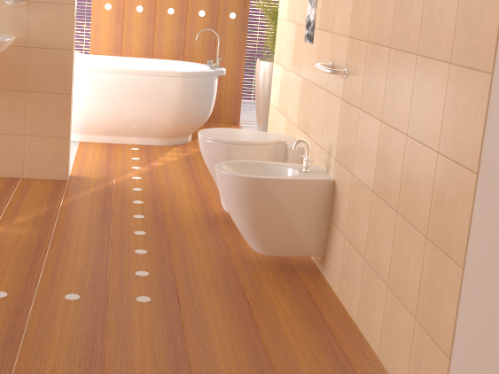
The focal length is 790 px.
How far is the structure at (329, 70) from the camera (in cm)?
346.3
